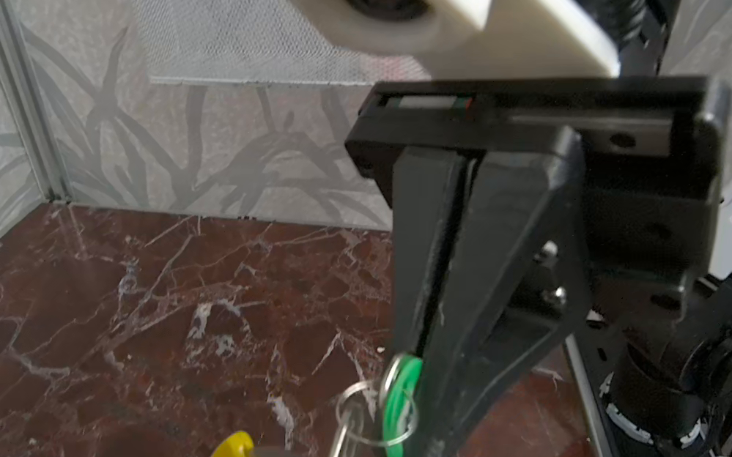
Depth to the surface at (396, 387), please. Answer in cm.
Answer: 12.2 centimetres.
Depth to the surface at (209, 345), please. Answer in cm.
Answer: 49.5 centimetres.
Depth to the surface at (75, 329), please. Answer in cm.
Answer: 50.5 centimetres.
